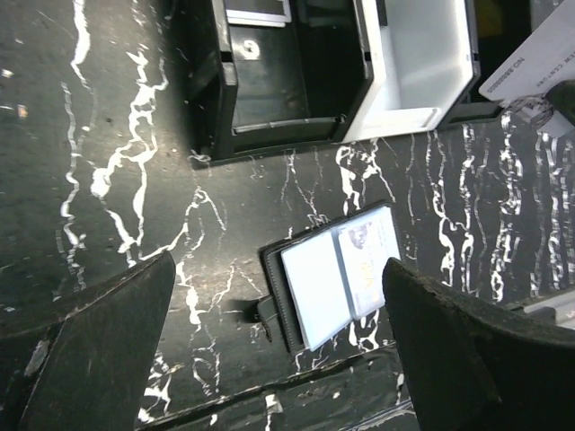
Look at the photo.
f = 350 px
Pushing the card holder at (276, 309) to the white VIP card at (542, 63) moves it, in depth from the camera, closer
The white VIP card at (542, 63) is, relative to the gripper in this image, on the right.
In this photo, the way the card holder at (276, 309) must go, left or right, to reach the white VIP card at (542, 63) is right.
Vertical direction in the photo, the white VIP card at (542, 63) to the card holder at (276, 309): down.
